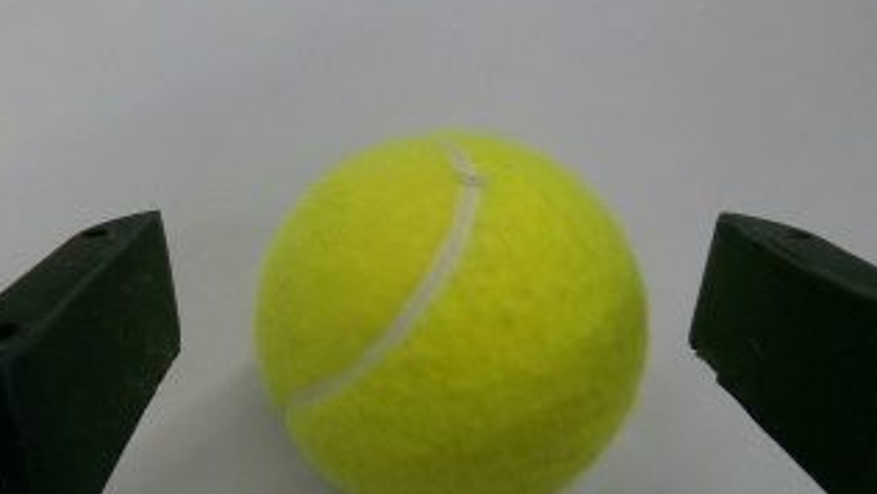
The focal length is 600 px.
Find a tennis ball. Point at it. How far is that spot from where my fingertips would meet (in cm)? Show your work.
Where the fingertips would meet: at (423, 268), depth ≈ 10.8 cm
Tennis ball: at (450, 323), depth ≈ 7.7 cm
Forward = object depth - fingertip depth = 7.7 - 10.8 = -3.1 cm
Right of the fingertips ≈ 0.2 cm
Down from the fingertips ≈ 0.8 cm
Distance = √(forward² + right² + down²) = √((-3.1)² + 0.2² + 0.8²) = 3.2 cm
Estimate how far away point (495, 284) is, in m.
0.077
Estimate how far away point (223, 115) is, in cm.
16.2
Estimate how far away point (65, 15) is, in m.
0.171
